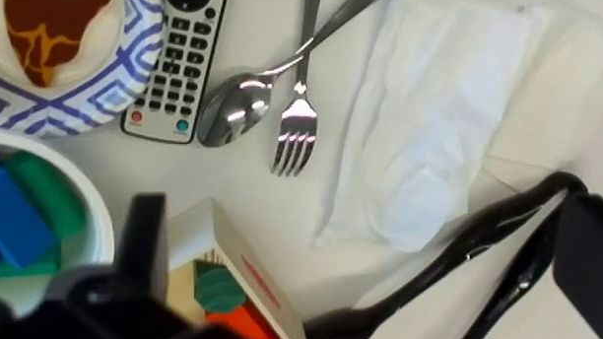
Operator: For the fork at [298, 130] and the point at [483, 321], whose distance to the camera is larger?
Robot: point at [483, 321]
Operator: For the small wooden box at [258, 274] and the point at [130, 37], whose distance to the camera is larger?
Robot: small wooden box at [258, 274]
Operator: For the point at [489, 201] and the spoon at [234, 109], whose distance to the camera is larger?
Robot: point at [489, 201]
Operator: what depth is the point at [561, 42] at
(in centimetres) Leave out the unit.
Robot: 51.4
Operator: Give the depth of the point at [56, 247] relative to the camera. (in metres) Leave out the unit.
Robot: 0.471
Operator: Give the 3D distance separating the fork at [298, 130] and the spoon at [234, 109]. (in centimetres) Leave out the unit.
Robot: 4.9
